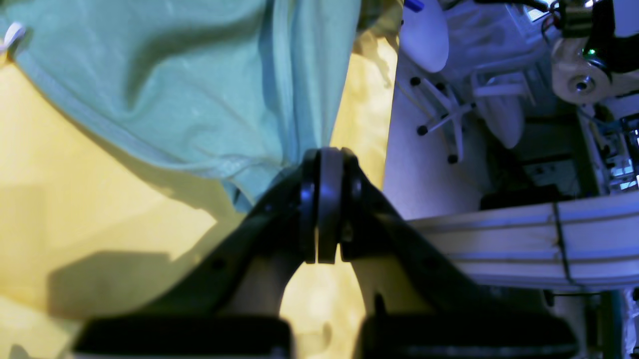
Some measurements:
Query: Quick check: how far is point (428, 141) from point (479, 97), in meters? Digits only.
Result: 0.469
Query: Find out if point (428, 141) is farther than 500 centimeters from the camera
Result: No.
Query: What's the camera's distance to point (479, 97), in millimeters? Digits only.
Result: 1993
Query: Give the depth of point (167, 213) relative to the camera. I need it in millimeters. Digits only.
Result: 141
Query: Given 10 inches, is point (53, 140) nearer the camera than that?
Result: Yes.
